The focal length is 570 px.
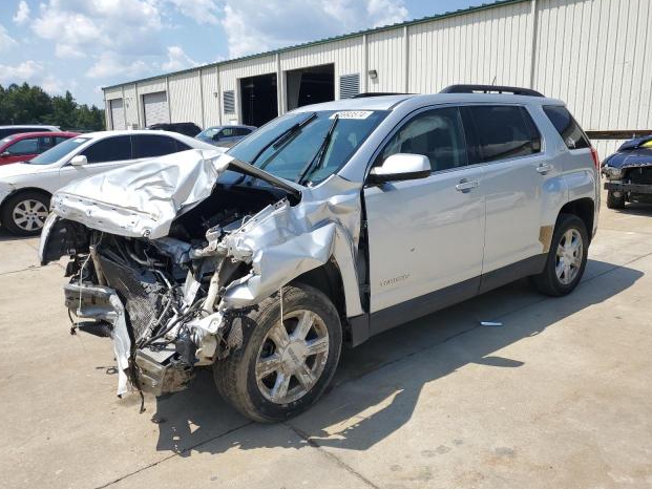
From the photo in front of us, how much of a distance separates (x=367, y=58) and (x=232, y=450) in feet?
60.6

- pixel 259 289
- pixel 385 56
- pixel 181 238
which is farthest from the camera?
pixel 385 56

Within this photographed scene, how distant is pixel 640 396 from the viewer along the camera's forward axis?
3.58 m

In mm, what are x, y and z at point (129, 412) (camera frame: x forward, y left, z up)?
(3557, 1233, -1058)

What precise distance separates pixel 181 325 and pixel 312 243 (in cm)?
83

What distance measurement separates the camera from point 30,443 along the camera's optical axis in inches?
127

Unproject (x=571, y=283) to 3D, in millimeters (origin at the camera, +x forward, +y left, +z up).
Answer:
(5602, -2439, -391)

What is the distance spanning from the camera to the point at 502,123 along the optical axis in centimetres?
470

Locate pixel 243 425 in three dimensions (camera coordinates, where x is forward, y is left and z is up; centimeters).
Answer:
(335, 49, -107)

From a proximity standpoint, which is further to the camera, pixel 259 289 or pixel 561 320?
pixel 561 320

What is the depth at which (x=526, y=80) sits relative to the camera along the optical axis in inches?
602

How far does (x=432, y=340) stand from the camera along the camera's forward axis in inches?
179

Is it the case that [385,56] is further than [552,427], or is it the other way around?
[385,56]

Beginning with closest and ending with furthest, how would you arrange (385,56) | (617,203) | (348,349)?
1. (348,349)
2. (617,203)
3. (385,56)

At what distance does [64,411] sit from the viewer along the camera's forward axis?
3572mm

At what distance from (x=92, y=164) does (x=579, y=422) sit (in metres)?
8.51

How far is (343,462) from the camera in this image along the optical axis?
2.96 meters

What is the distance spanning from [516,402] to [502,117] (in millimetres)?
2405

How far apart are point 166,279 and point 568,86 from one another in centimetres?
1398

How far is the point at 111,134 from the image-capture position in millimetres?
9767

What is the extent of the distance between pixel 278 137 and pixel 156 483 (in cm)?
261

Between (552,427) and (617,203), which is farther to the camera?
(617,203)

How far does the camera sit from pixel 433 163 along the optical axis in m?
4.08
